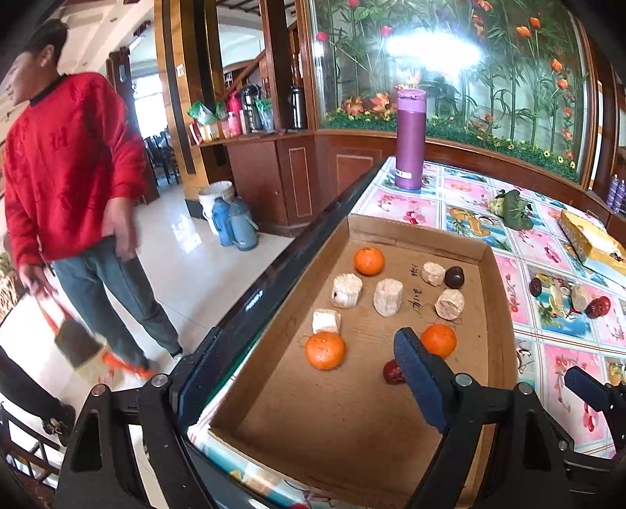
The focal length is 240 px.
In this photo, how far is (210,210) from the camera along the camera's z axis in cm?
167.3

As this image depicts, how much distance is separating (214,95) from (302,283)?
6.996ft

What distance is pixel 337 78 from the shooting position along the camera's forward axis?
1.114 metres

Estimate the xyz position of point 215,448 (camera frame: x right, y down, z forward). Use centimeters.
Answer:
(-7.5, 14.5, 13.6)

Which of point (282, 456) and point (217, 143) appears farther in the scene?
point (217, 143)

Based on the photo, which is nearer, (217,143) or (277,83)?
(277,83)

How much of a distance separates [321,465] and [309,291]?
165 mm

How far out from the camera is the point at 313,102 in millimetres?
1221

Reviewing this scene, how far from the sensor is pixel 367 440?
0.139m

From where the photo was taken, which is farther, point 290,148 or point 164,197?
point 164,197

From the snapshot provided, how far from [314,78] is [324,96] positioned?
137 millimetres

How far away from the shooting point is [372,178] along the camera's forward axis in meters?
0.516

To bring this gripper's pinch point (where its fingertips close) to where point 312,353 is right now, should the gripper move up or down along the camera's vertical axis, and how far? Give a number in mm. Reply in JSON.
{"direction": "down", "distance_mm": 37}

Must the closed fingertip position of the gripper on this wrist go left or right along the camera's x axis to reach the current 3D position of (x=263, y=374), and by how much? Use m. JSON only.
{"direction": "left", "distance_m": 0.040}

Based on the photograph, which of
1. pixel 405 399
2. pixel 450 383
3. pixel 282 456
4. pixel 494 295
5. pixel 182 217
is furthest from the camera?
pixel 182 217

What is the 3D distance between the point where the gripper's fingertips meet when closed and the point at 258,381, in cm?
8.6

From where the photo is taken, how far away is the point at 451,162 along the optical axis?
3.504 feet

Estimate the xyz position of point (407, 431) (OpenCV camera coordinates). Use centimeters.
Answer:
(7.3, 12.7, 13.9)

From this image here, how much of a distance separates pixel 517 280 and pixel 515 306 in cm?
5.6

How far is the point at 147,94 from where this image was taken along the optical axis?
292.0 centimetres

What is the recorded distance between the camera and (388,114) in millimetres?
1119

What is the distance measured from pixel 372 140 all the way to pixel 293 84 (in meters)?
0.677

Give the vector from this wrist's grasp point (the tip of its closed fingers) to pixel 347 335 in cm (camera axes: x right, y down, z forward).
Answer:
(3.3, 3.2, 8.5)

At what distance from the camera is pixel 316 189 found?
5.141 feet

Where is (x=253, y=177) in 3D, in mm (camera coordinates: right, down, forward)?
(-395, -585, 1526)

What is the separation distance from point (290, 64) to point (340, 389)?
175.5 centimetres

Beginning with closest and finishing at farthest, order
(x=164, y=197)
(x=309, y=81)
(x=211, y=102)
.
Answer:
(x=309, y=81) < (x=211, y=102) < (x=164, y=197)
